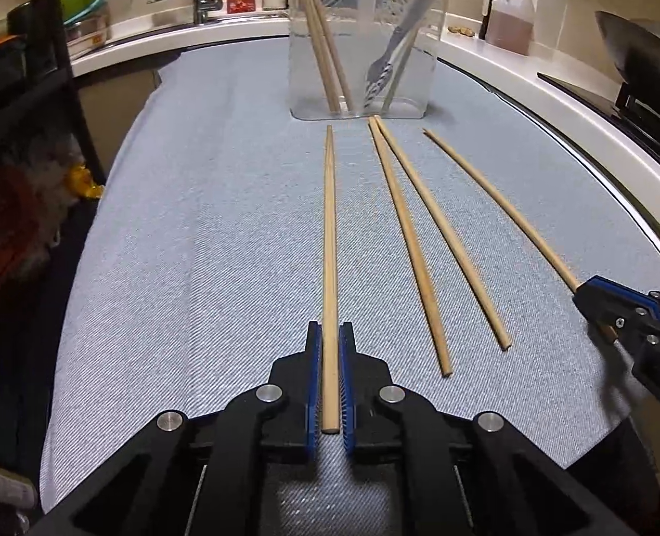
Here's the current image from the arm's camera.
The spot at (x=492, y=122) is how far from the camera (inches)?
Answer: 12.4 in
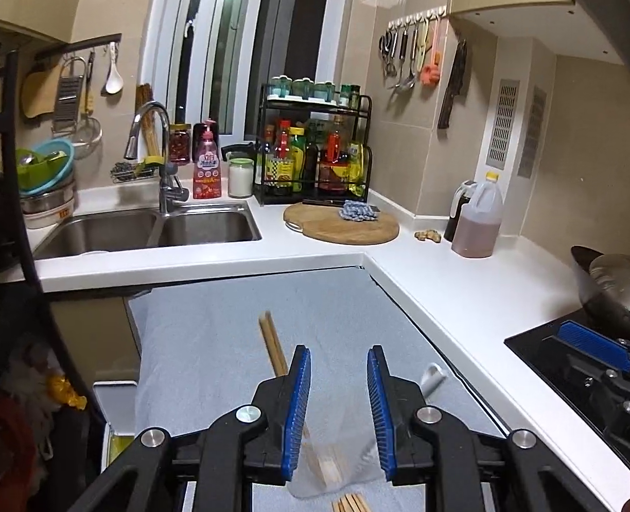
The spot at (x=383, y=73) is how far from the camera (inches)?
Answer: 39.2 in
